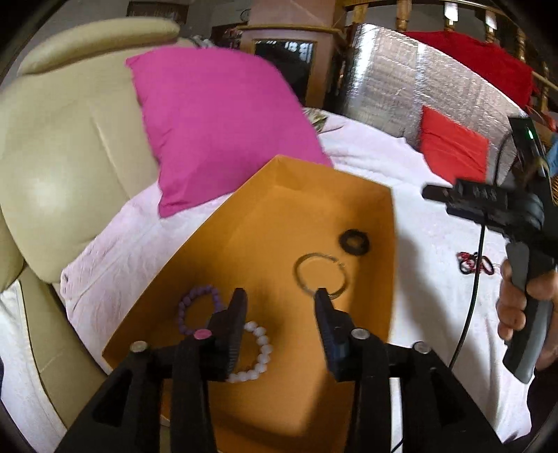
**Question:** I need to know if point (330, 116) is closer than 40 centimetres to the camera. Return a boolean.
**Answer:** false

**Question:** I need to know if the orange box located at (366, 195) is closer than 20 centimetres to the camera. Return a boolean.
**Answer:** false

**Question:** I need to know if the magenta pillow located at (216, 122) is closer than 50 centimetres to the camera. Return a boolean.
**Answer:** true

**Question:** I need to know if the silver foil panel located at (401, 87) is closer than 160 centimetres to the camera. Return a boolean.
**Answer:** true

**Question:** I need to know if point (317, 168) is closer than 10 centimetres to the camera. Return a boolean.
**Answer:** false

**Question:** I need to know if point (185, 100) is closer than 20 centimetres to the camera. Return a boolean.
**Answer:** false

